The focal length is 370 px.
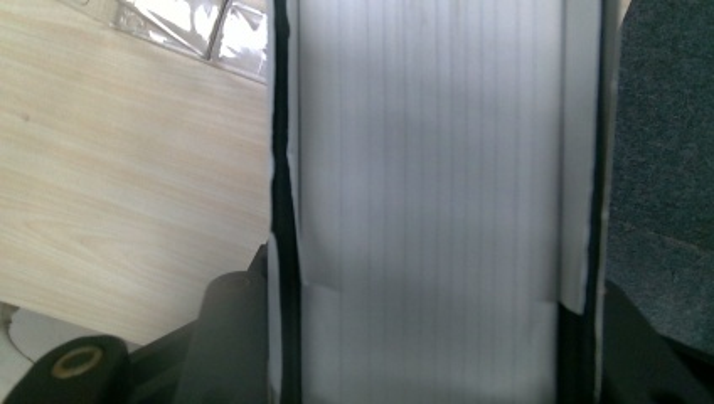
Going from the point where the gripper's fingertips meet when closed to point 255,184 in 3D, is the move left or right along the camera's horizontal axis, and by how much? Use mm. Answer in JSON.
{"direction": "left", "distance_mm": 86}

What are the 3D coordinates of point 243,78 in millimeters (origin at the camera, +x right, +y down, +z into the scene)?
(-83, -91, 269)

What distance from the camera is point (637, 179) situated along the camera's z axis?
98.9cm

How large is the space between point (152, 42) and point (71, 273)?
19.3 centimetres

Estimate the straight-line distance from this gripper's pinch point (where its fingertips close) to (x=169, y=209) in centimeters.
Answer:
23.1

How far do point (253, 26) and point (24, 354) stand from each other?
399 mm

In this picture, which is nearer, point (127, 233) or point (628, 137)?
point (127, 233)

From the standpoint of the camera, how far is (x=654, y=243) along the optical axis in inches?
39.90

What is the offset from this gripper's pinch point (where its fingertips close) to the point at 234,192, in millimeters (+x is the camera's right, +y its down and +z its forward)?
(-102, -13, 169)

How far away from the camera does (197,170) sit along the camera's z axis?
27.9cm

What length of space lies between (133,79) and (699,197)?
1.325 metres

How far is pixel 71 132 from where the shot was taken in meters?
0.275

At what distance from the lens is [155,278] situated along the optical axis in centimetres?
29.3

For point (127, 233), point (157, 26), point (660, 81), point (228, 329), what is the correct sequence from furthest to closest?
point (660, 81), point (127, 233), point (157, 26), point (228, 329)

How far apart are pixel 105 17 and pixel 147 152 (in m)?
0.099

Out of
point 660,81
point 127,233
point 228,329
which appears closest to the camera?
point 228,329

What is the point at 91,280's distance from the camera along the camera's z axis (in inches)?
11.53

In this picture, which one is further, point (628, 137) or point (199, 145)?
point (628, 137)

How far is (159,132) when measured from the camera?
275mm

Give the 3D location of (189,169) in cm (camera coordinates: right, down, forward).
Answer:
(-12.8, -2.5, 27.9)

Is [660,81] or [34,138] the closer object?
[34,138]

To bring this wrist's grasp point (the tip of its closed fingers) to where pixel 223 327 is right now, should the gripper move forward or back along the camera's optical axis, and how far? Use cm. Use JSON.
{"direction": "back", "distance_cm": 4.9}

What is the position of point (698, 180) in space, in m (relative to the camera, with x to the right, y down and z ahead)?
(0.929, -0.056, 0.989)

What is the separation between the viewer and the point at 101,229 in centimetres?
28.6

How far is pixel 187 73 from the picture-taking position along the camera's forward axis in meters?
0.268

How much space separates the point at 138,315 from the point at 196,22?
9.21 inches

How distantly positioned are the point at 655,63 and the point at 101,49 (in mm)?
1205
